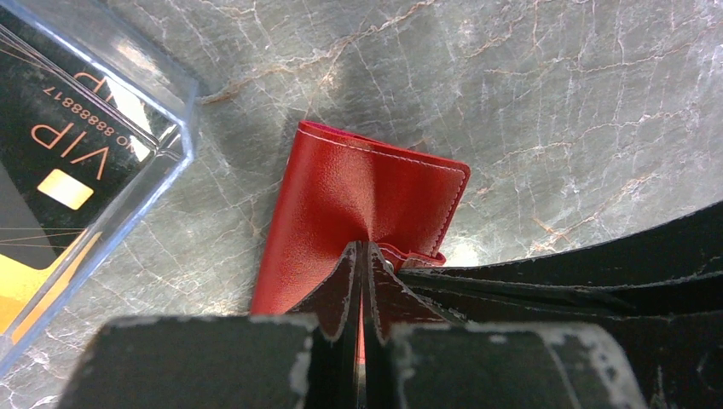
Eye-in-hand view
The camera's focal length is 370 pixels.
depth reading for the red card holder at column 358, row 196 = 14.2cm
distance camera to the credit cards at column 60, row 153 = 10.3cm
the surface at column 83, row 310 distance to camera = 13.8cm
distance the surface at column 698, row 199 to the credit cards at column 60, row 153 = 34.1cm
